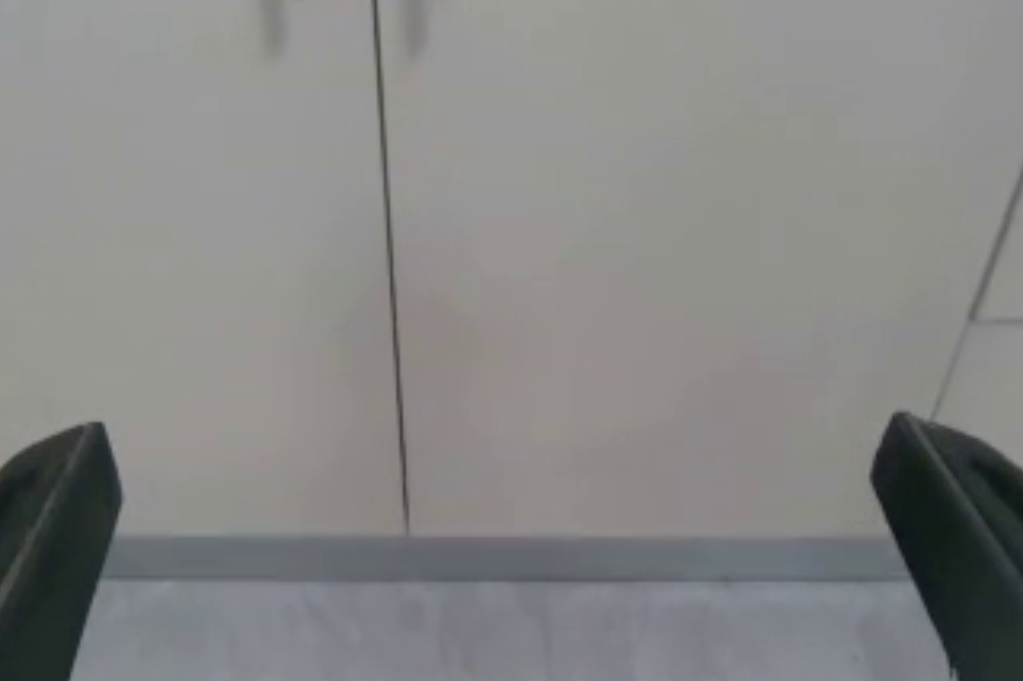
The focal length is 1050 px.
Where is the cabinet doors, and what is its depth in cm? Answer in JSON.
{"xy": [685, 199], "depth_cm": 71.0}
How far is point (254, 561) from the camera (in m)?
1.052
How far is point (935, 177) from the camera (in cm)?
69.3
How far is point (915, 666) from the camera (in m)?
0.948
